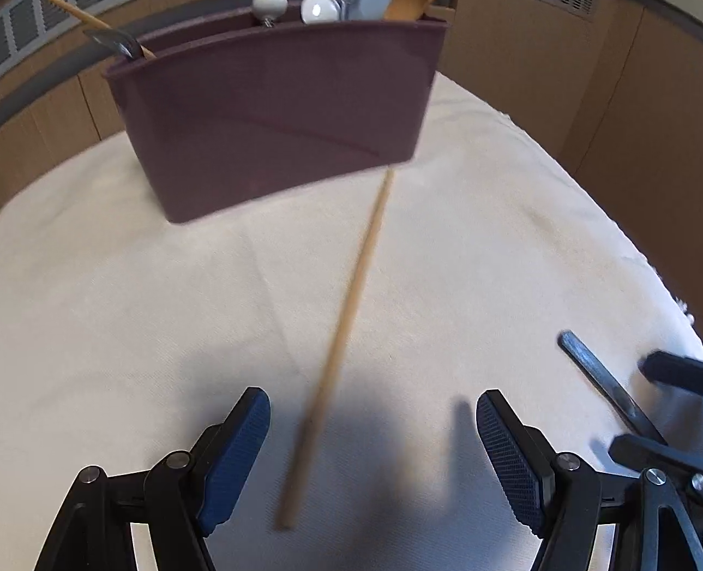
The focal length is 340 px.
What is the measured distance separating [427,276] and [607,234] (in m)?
0.152

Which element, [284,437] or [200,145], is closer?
[284,437]

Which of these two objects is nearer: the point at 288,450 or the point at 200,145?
the point at 288,450

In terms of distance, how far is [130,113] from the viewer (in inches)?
4.74

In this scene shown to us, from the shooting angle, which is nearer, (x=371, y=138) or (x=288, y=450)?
(x=288, y=450)

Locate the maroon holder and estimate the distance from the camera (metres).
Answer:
[283,113], 0.158 metres

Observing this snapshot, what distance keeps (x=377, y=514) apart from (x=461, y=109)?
11.93 inches

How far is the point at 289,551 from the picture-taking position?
9.6cm

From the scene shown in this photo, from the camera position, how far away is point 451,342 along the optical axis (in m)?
0.148

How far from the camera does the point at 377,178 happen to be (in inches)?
8.41

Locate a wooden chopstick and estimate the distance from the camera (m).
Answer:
(349, 314), 0.155 m

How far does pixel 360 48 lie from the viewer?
14.1 cm

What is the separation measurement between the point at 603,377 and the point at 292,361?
0.158 meters

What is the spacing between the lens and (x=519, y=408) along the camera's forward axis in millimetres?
129

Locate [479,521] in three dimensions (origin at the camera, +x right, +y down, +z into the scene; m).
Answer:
(0.050, 0.094, 0.102)

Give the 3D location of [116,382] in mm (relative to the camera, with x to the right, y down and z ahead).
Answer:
(-116, 45, 130)

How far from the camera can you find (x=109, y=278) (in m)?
0.163

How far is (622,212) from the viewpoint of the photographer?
1.817 feet

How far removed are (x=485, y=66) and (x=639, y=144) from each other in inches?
15.11
